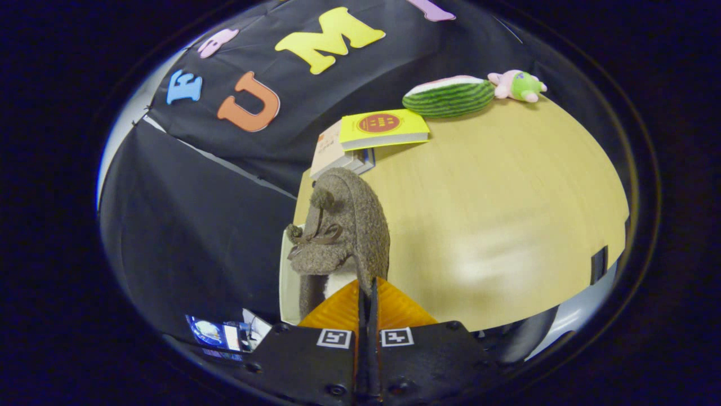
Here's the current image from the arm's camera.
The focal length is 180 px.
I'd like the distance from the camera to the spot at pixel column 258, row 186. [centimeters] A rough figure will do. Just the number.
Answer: 96
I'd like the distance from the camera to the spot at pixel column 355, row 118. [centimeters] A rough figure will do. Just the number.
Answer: 56
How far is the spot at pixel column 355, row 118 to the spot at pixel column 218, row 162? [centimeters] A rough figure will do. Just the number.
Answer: 84
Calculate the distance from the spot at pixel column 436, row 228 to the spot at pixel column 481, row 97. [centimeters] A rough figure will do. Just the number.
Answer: 44
